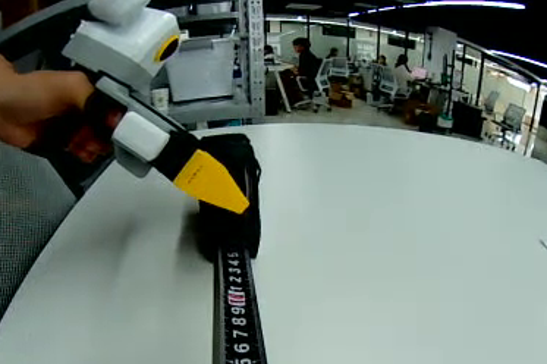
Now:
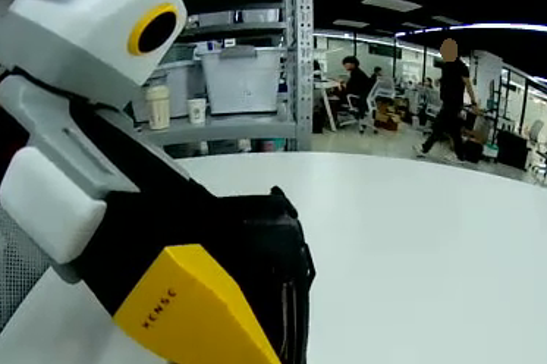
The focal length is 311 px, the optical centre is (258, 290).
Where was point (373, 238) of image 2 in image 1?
[306, 173]
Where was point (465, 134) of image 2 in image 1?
[419, 107]
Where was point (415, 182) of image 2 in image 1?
[345, 140]
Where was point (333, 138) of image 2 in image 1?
[288, 118]
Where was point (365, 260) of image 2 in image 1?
[299, 184]
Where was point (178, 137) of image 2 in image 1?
hidden
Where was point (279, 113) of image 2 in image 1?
[234, 97]
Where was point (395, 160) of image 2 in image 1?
[331, 126]
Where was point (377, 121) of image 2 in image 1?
[331, 99]
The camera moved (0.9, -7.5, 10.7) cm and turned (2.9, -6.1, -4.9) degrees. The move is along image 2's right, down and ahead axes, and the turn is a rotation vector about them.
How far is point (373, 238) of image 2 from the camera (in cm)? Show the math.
Match in image 1: (306, 173)
Lens distortion: too large to triangulate
Depth by eye ≈ 25.9 cm
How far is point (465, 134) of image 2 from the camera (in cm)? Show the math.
Match in image 1: (419, 107)
Lens distortion: too large to triangulate
Depth by eye ≈ 323.2 cm
